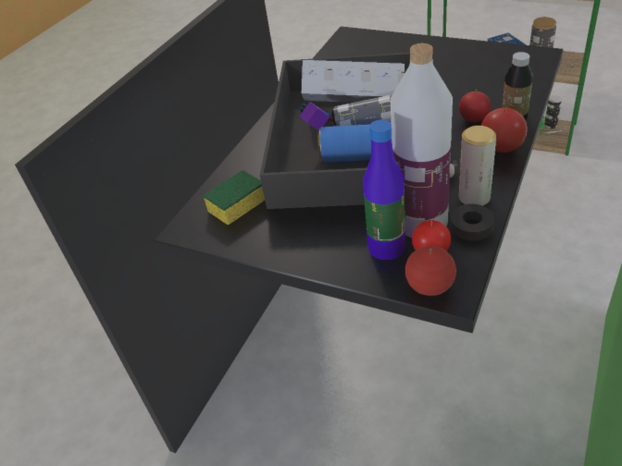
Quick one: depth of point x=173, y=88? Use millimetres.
around 1414 mm
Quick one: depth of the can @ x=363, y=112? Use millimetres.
around 1198 mm
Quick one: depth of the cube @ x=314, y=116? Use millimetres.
around 1171 mm
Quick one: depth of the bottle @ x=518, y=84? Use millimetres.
around 1171 mm
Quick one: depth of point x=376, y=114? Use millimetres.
around 1194 mm
